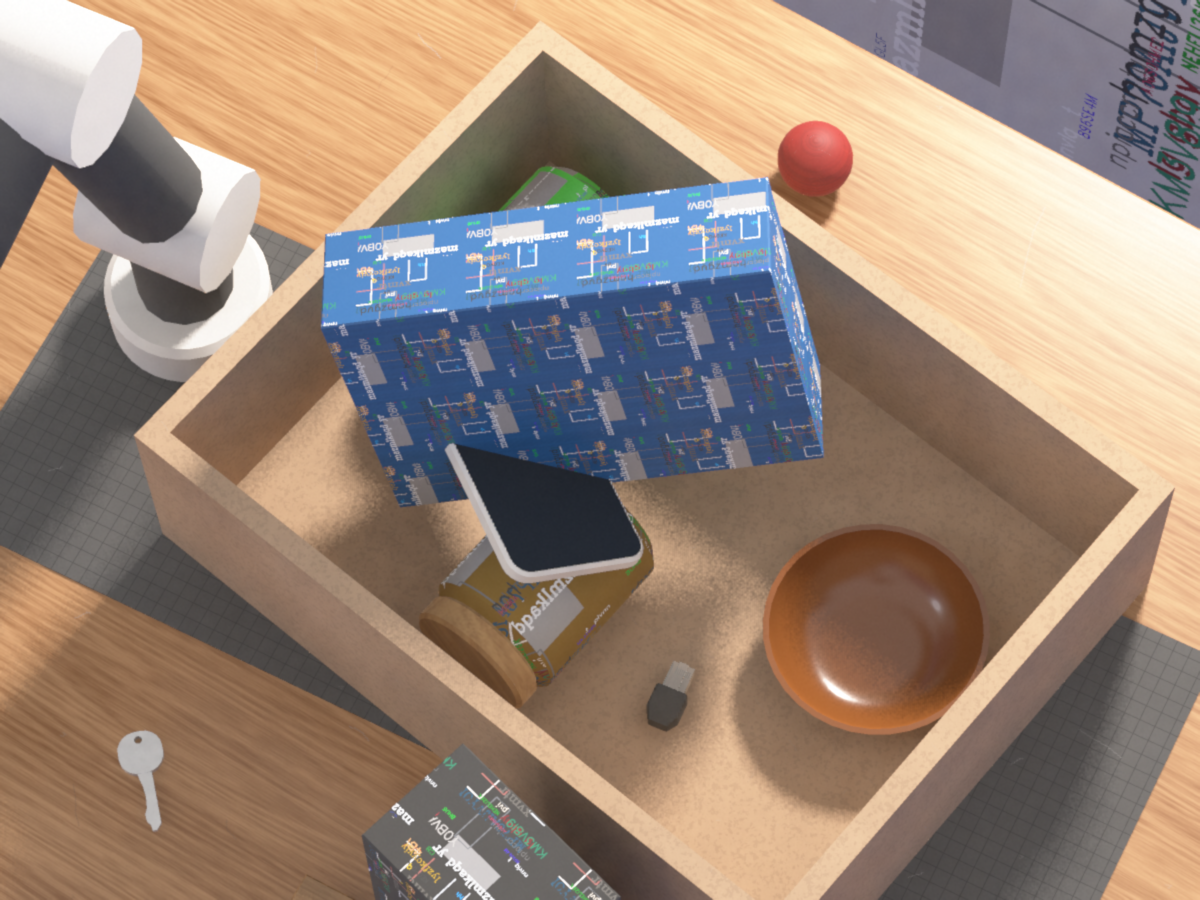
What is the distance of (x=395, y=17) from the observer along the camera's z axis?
7.233 feet

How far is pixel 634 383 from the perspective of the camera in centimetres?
193.3

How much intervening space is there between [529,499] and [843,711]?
193 millimetres

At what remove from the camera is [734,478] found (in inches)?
82.08

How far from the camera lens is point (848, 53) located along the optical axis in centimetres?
219.1

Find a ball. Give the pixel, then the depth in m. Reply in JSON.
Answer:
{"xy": [815, 158], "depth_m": 2.122}

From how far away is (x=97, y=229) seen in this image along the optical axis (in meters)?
2.008

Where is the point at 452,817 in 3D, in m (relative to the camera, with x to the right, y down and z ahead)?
(-0.067, 0.166, 1.849)

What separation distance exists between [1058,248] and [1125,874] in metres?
0.344

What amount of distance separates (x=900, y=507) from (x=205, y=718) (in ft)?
1.202

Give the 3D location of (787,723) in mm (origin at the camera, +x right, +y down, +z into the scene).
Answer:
(93, 136, 2030)

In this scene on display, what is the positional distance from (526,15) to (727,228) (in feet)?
1.192

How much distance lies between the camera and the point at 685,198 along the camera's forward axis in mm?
1895

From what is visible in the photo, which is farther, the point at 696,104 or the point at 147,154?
the point at 696,104

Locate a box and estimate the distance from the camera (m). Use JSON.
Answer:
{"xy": [578, 338], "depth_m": 1.903}

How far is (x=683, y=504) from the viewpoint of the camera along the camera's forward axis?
207.9cm

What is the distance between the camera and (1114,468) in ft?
6.416

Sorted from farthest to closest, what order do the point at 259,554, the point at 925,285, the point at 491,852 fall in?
the point at 925,285, the point at 259,554, the point at 491,852

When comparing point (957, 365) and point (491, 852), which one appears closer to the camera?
point (491, 852)
